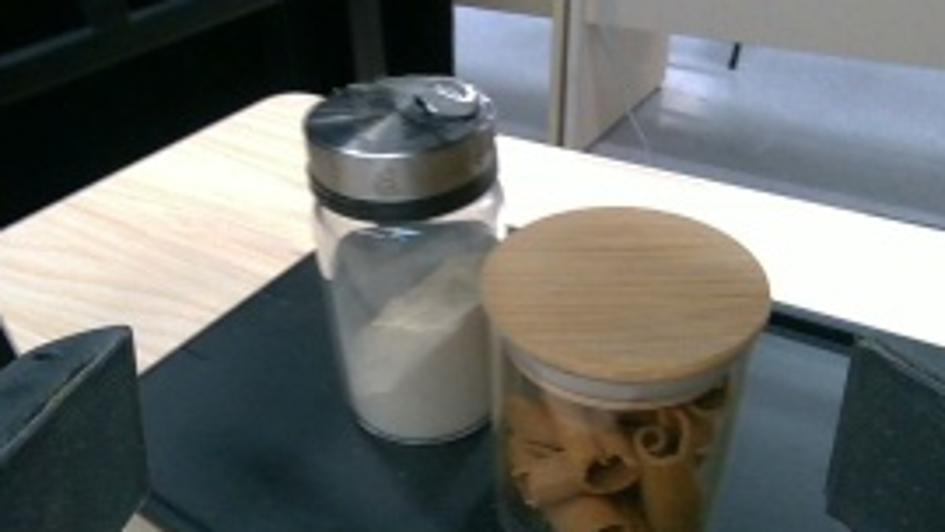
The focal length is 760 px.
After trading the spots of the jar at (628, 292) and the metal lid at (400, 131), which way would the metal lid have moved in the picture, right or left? Right.
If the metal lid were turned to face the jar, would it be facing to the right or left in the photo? Right.
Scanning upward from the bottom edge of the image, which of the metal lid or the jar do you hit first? The jar.
